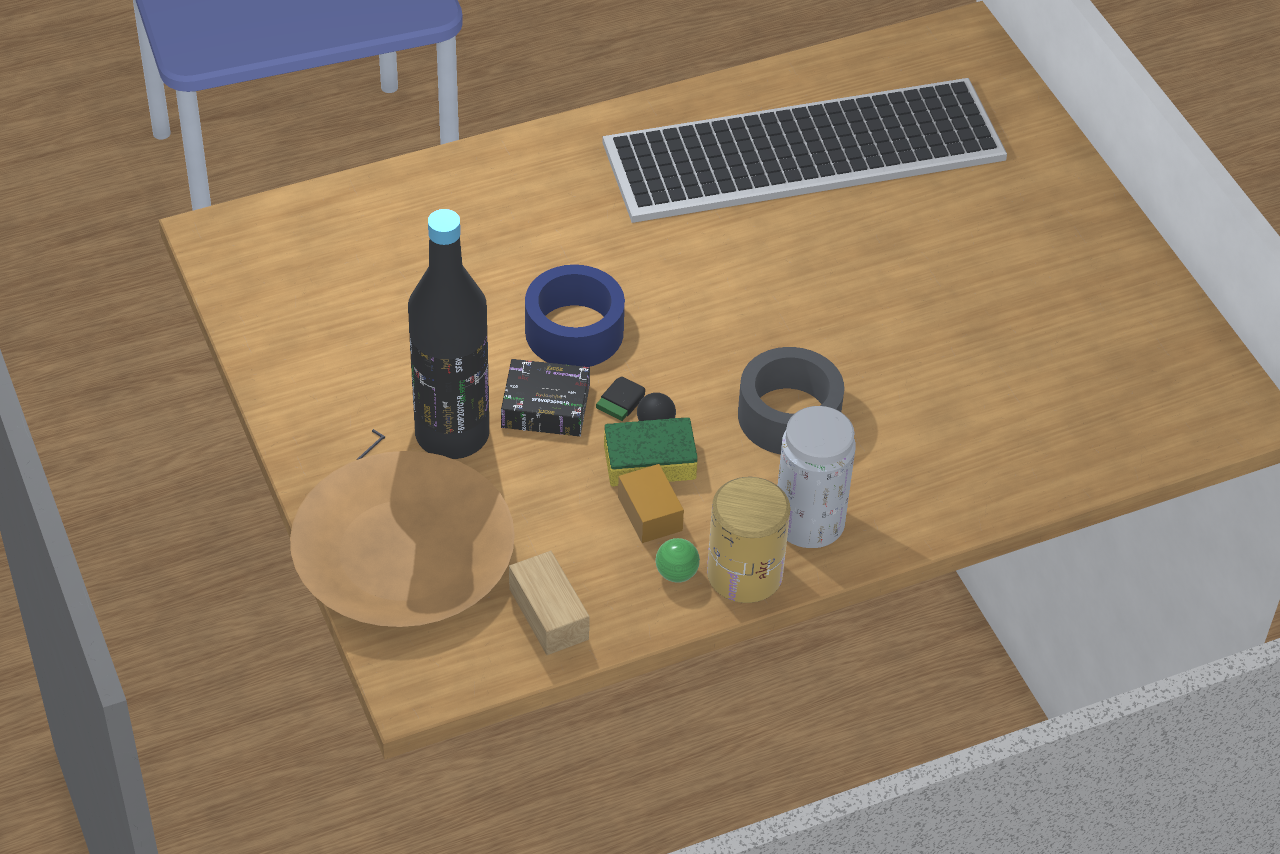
Say the depth of the can near [748, 539]. Use centimetres. Just the number. 248
What distance separates the jar near [817, 474] from the camera (centimetres)? Just the number. 252
What's the 3D distance the can near [748, 539] to the jar near [817, 474] (centimetres)? Just the number. 10
I need to know which of the spot at pixel [1150, 96] and the spot at pixel [1265, 146] is farther from the camera. spot at pixel [1265, 146]
